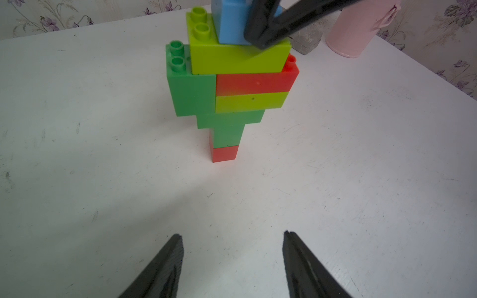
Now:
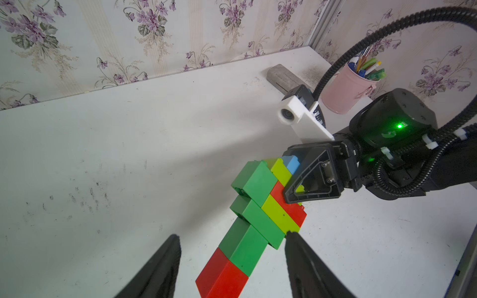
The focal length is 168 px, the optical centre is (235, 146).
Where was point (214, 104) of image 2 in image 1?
hidden
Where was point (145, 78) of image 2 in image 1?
[89, 24]
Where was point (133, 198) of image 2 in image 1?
[54, 176]
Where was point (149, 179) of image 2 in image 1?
[83, 148]
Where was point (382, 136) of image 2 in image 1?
moved
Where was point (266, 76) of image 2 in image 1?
hidden
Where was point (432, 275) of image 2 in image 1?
out of view
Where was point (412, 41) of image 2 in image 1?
out of view
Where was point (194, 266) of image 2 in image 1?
hidden
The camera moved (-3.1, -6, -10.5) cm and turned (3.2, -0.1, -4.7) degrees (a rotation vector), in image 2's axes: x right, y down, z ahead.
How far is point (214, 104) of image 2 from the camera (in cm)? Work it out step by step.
Match in image 1: hidden, so can't triangulate
Estimated depth: about 44.2 cm
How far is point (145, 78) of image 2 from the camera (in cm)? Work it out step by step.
Match in image 1: (89, 24)
Lens distortion: small, but non-square pixels can throw off triangulation
Estimated depth: about 46.1 cm
